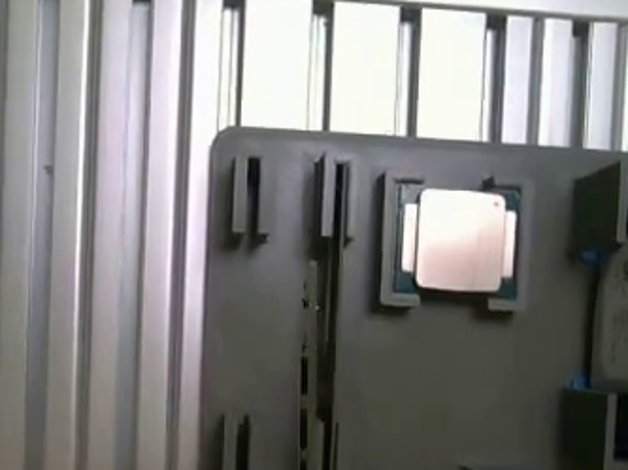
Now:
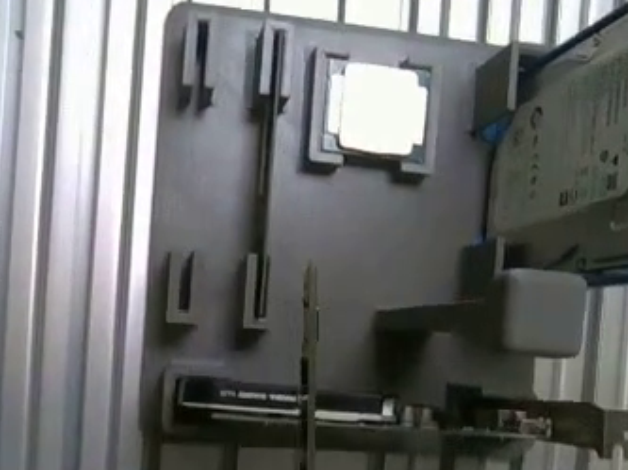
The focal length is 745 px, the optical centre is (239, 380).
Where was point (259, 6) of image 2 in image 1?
[317, 123]
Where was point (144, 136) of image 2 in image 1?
[190, 279]
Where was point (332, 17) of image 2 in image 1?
[402, 126]
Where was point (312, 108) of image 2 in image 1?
[382, 243]
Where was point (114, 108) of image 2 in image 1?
[156, 249]
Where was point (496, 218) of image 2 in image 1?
[603, 359]
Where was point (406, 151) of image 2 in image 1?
[494, 287]
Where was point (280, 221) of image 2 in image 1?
[347, 375]
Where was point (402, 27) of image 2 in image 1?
[483, 134]
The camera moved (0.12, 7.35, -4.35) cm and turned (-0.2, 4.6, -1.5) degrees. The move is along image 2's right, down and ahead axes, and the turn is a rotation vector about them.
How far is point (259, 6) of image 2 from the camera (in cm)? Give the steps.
Match in image 1: (317, 123)
Lens distortion: small
Corrected for the turn = (317, 123) rotated by (0.2, -4.6, 1.5) degrees = (264, 123)
Parallax in y = 123 − 6 = 117 px
Pixels from centre = 123 − 380 = -257 px
Depth = (focal length × move down − pixels from centre × move ahead) ÷ parallax = (745 × 7.35 − (-257) × (-4.35)) ÷ 117 = (5475.75 − 1117.95) ÷ 117 = 4357.8 ÷ 117 = 37.2 cm
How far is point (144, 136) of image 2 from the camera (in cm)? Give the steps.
Match in image 1: (190, 279)
Lens distortion: small
Corrected for the turn = (190, 279) rotated by (0.2, -4.6, 1.5) degrees = (132, 273)
Parallax in y = 273 − 136 = 137 px
Pixels from centre = 273 − 380 = -107 px
Depth = (focal length × move down − pixels from centre × move ahead) ÷ parallax = (745 × 7.35 − (-107) × (-4.35)) ÷ 137 = (5475.75 − 465.45) ÷ 137 = 5010.3 ÷ 137 = 36.6 cm
